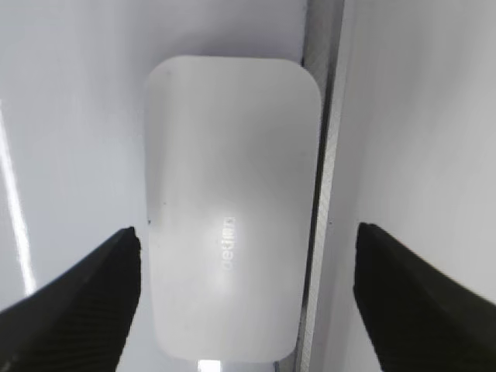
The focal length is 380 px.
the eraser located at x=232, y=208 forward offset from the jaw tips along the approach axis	0.027 m
